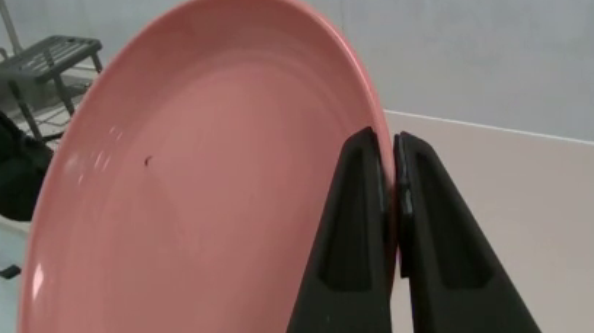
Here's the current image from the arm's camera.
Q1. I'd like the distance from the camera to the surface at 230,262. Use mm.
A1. 163 mm

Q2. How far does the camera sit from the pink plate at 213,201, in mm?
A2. 173 mm

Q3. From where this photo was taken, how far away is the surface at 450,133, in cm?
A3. 83.9 cm

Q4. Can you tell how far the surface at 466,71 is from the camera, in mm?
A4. 860 mm

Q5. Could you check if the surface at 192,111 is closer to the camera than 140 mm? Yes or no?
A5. no

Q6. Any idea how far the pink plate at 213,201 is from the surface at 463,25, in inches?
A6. 30.4 in

